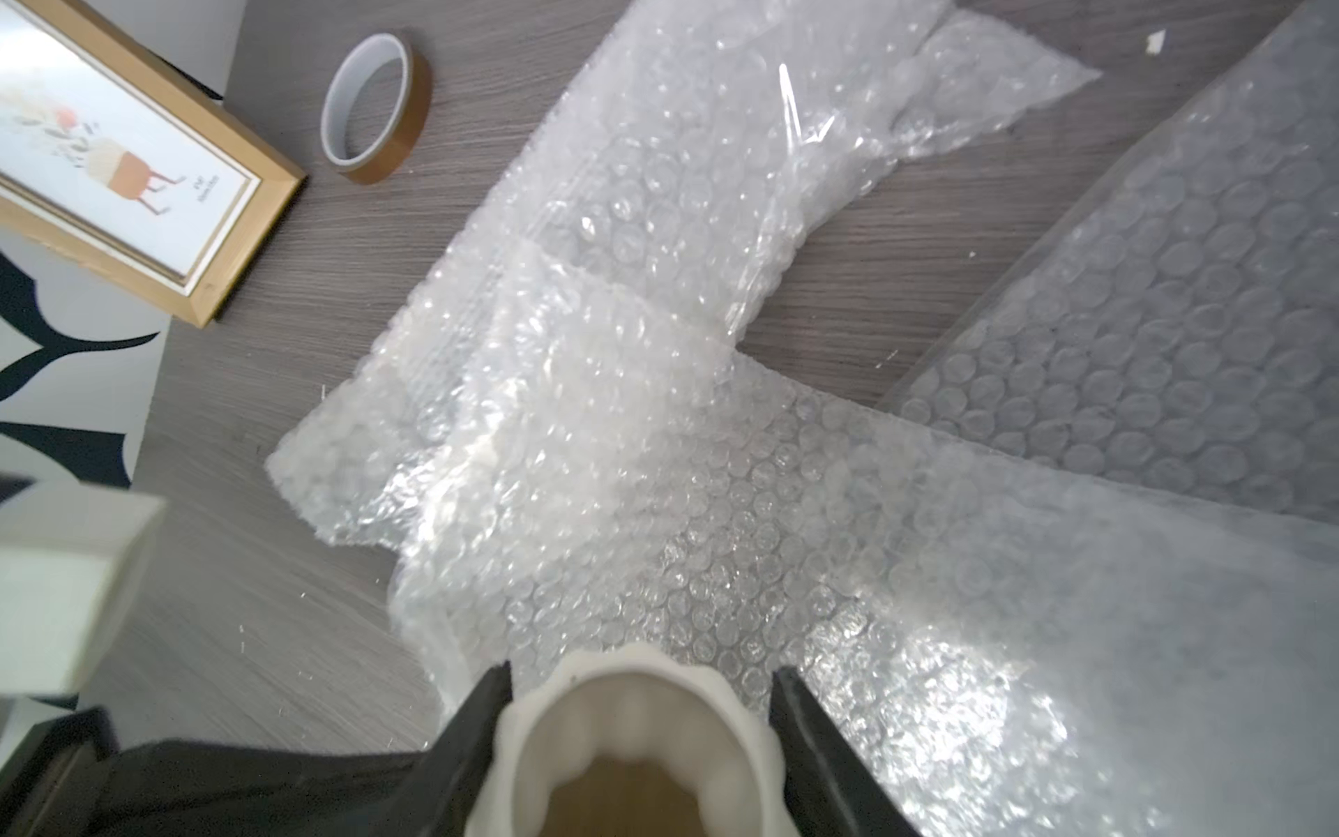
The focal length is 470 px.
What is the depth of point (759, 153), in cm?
12.4
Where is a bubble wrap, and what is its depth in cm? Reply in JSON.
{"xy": [732, 114], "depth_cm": 12.3}
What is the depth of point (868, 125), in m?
0.12
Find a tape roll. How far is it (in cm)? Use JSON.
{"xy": [369, 167], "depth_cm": 29.6}
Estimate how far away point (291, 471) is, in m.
0.14
